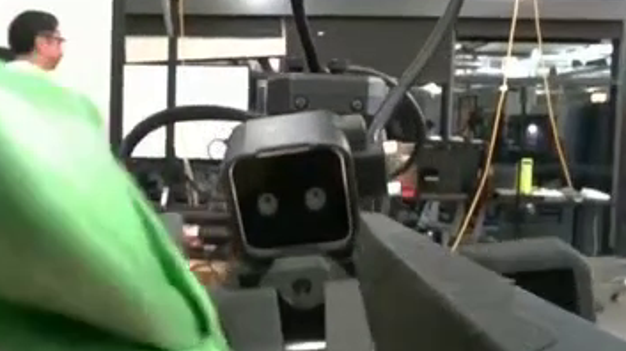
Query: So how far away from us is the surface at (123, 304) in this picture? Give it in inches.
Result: 2.6 in from the camera.
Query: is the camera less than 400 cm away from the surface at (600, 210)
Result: no
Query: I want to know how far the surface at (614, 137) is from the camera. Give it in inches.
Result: The depth is 199.4 in.
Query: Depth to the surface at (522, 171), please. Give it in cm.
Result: Around 441.4 cm.
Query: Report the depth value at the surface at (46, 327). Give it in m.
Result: It's 0.061 m away.
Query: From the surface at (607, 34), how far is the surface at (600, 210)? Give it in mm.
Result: Straight line: 1444 mm.
